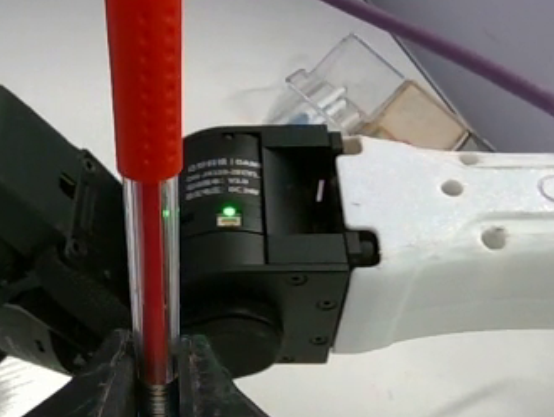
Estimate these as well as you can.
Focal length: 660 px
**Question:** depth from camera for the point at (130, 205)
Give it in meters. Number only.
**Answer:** 0.106

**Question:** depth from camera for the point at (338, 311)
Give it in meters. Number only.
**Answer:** 0.216

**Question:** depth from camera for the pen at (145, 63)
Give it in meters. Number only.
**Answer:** 0.092

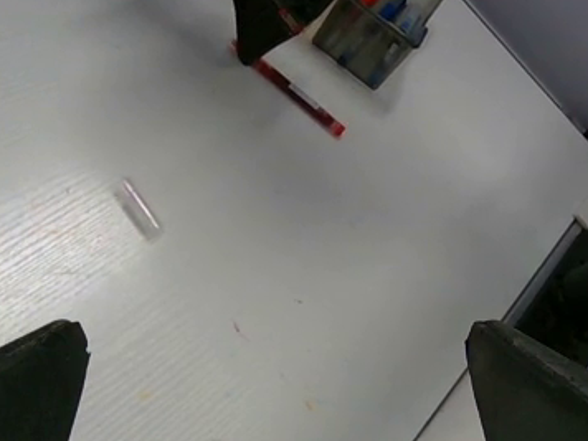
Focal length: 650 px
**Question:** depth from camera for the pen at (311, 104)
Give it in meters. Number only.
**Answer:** 0.540

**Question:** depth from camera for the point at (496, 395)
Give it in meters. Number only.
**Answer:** 0.129

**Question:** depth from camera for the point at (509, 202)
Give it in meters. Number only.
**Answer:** 0.608

